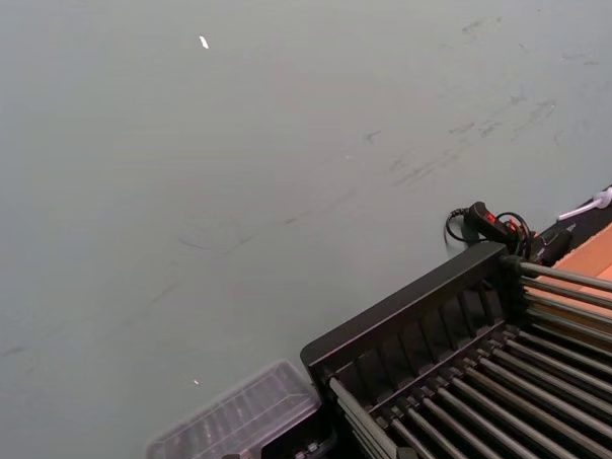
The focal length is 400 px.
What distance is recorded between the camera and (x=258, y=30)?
1.186 ft

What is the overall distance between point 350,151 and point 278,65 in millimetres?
113

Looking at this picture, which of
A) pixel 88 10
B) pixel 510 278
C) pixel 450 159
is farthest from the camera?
pixel 450 159

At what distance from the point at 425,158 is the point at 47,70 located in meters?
0.375

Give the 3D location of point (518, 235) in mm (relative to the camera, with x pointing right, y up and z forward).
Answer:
(246, -7, 460)

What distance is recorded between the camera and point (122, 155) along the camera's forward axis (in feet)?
1.157

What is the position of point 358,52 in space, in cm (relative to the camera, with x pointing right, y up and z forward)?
(5.2, 17.8, 39.9)

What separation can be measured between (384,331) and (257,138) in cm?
21.8

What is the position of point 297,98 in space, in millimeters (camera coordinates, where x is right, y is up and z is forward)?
(-8, 127, 390)

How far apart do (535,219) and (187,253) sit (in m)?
0.455

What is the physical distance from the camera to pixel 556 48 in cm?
49.7

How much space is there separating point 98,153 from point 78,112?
36mm

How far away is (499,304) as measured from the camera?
1.334ft

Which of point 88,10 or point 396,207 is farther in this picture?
point 396,207

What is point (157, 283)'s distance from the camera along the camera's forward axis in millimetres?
386

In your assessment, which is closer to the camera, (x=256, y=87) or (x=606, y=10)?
(x=256, y=87)

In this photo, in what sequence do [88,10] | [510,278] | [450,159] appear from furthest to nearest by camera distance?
[450,159]
[510,278]
[88,10]

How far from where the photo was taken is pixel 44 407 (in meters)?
0.382

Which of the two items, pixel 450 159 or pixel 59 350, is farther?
pixel 450 159

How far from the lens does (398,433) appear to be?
13.58 inches

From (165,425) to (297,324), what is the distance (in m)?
0.172

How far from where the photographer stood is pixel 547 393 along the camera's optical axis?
31.5 centimetres

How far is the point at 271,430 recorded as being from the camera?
1.181ft
